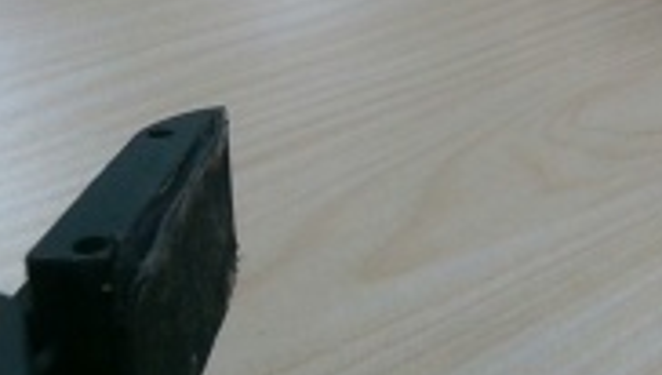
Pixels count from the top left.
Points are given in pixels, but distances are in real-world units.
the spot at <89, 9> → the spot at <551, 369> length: 202 millimetres
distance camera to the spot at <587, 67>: 249 millimetres
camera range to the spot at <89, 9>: 280 millimetres
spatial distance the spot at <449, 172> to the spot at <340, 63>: 63 millimetres
